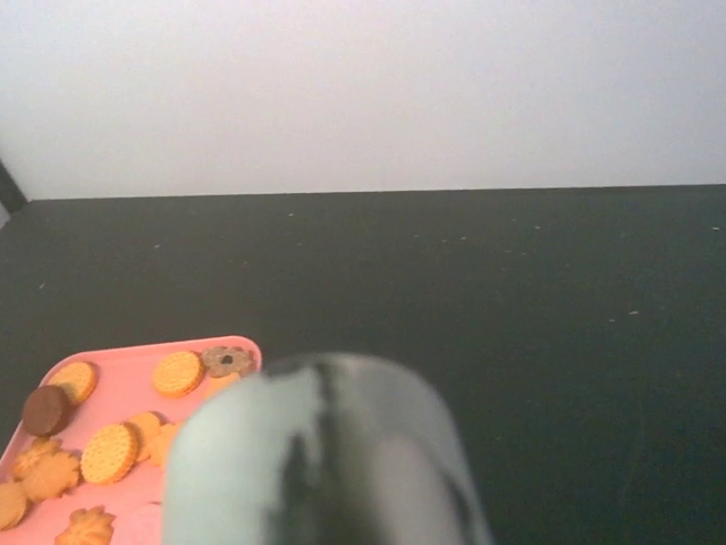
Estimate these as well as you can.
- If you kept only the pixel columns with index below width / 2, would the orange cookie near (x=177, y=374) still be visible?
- yes
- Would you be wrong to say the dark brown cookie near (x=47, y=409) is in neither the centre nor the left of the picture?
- yes
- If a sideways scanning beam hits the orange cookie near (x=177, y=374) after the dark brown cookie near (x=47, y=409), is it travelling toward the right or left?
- right
